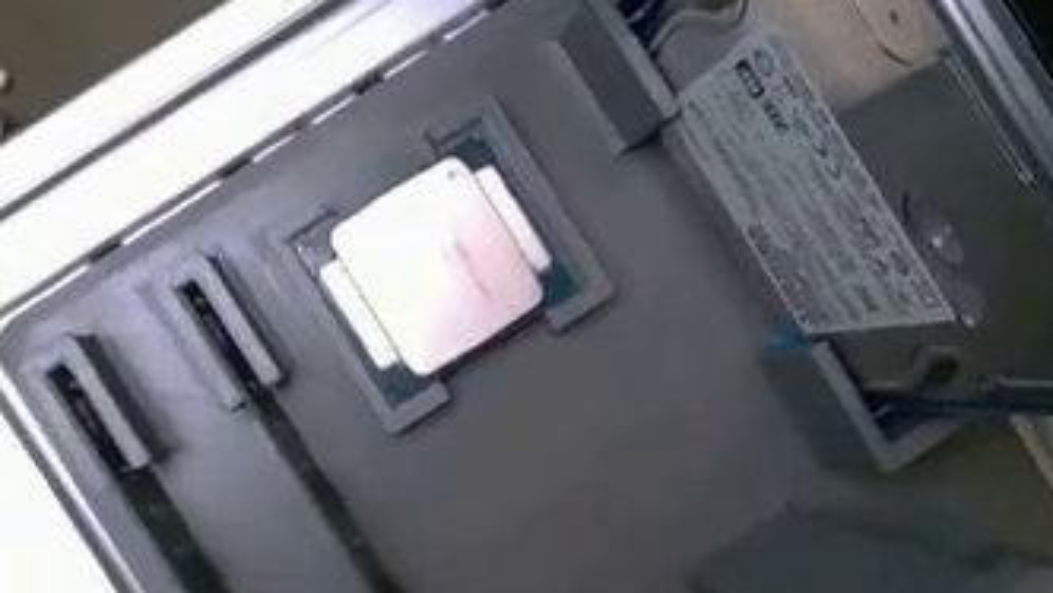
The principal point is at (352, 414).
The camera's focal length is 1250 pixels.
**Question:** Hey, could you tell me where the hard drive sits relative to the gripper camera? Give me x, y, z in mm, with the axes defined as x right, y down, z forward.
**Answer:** (85, -46, 200)

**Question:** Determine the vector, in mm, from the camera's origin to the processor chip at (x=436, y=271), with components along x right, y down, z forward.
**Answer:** (20, -34, 297)

